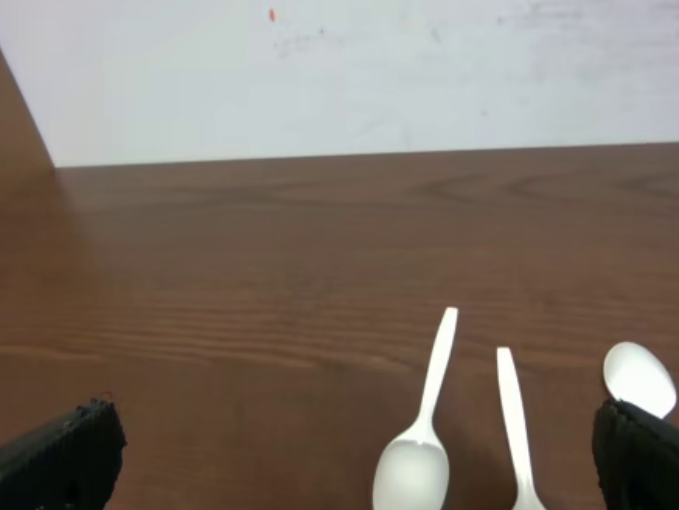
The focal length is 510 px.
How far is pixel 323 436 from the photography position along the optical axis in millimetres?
292

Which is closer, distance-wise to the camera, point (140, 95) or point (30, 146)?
point (140, 95)

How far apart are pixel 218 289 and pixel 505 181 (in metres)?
0.310

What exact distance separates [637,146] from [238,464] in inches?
20.88

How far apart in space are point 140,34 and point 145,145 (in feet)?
0.468

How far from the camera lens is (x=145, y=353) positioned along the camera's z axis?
371 mm

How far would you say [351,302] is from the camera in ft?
1.281

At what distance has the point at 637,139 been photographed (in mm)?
553

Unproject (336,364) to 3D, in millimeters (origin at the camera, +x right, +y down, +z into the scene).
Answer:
(-2, 73, 338)

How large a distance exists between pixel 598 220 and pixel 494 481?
28.1 centimetres

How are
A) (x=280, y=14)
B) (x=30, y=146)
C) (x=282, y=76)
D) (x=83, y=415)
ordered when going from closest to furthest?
(x=83, y=415), (x=280, y=14), (x=282, y=76), (x=30, y=146)

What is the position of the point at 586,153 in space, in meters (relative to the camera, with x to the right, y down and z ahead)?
(0.276, -0.114, 0.553)

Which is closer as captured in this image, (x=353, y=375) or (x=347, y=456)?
(x=347, y=456)

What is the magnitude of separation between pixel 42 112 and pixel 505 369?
2.188 feet

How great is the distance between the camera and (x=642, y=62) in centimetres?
50.8

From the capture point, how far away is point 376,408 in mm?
303

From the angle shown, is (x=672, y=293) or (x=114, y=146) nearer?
(x=672, y=293)

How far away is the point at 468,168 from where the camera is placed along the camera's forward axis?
55.7cm

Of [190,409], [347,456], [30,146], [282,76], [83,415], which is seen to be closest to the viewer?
[83,415]

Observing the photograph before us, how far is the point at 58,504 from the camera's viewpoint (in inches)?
3.31

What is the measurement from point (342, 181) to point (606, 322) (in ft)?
1.053

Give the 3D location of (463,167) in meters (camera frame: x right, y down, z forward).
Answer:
(0.140, -0.099, 0.563)

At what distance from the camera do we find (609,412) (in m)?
0.087
